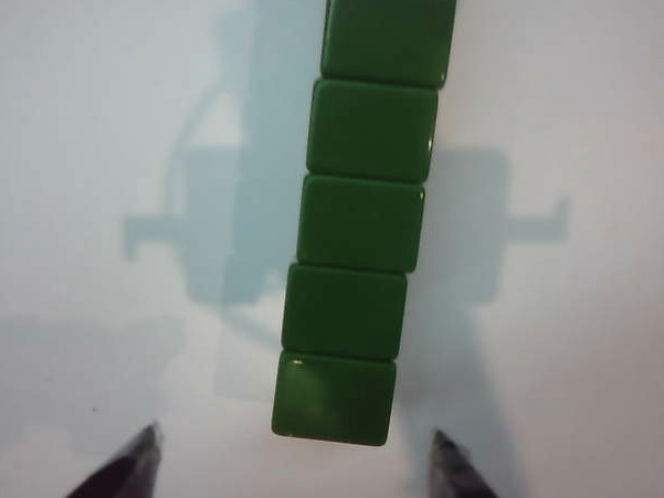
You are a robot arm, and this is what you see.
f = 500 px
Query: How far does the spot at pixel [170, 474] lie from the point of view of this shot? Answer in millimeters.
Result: About 238 mm.
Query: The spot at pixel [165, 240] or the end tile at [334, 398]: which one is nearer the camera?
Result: The end tile at [334, 398] sits closer.
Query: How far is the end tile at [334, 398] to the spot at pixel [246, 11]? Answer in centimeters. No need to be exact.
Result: Estimated: 16 cm.
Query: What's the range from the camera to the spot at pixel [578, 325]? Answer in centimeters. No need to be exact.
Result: About 23 cm from the camera.
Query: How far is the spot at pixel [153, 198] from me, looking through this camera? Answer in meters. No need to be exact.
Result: The camera is 0.22 m from the spot at pixel [153, 198].
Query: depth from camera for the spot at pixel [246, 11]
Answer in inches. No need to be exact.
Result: Close to 8 in.
